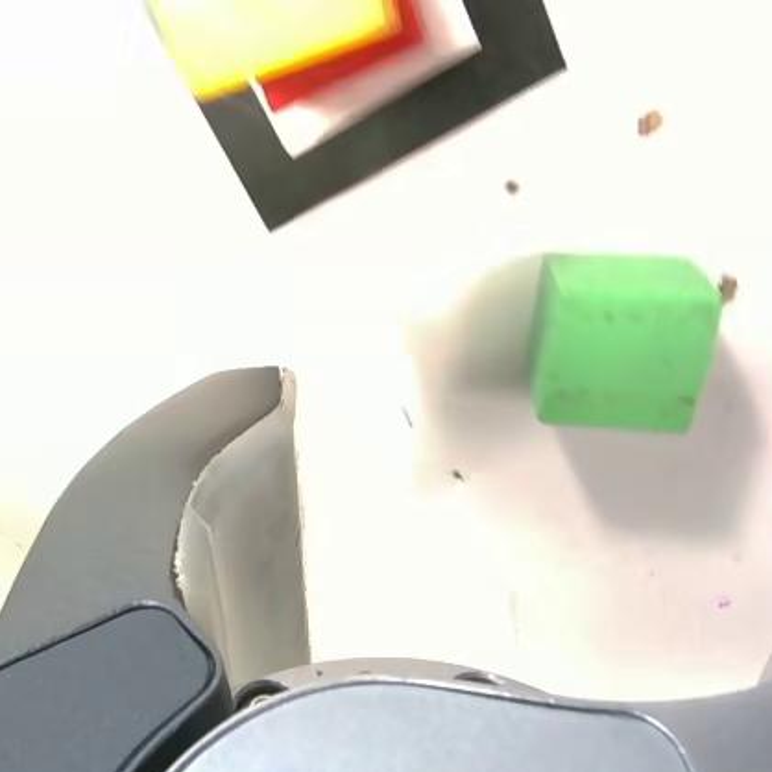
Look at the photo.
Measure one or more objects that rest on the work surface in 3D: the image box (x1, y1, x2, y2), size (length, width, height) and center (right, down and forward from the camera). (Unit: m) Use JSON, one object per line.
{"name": "green cube", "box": [530, 255, 722, 432], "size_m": [0.043, 0.040, 0.040], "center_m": [0.064, -0.015, 0.221]}

